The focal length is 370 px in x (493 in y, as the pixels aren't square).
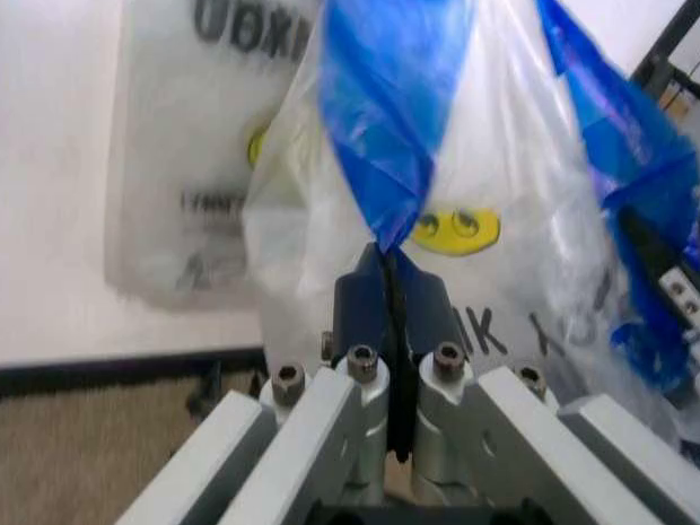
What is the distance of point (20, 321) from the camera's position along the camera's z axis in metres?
0.42

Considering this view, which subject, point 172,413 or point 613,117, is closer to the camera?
point 613,117

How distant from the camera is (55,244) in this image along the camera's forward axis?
1.256 feet

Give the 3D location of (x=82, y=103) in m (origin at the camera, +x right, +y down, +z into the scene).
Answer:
(-0.231, -0.103, 0.315)

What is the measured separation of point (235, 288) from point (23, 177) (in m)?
0.21

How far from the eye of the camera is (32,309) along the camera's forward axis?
0.42m

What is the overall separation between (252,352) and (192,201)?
312 mm

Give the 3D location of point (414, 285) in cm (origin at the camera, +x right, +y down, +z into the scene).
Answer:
(2.1, 0.5, 11.8)

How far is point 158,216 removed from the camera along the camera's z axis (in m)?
0.35

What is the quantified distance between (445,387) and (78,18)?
34.5cm

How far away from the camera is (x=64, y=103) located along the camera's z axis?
1.019 ft

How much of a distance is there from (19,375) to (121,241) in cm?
27.2

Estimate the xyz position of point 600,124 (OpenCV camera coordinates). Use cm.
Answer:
(15.0, -6.2, 21.8)

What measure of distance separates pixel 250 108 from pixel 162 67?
0.255ft

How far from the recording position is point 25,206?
34.9 cm

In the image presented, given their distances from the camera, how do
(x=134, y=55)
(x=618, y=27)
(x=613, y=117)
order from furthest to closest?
(x=618, y=27) → (x=134, y=55) → (x=613, y=117)

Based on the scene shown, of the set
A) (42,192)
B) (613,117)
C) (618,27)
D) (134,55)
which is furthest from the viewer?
(618,27)

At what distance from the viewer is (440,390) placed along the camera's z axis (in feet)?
0.28

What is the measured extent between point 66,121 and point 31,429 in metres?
0.34

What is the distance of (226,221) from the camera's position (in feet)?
1.28

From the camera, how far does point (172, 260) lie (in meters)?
0.38

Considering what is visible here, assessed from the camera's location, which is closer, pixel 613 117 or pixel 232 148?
pixel 613 117

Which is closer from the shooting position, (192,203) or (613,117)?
(613,117)
